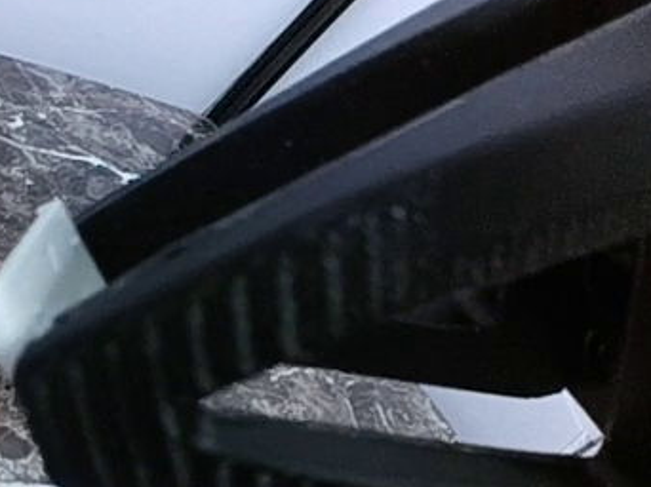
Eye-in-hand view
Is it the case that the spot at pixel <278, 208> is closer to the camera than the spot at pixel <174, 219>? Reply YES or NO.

YES

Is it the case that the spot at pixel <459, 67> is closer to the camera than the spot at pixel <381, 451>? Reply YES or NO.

NO

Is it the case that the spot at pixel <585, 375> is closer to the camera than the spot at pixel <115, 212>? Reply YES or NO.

NO

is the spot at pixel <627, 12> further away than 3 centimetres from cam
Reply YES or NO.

YES

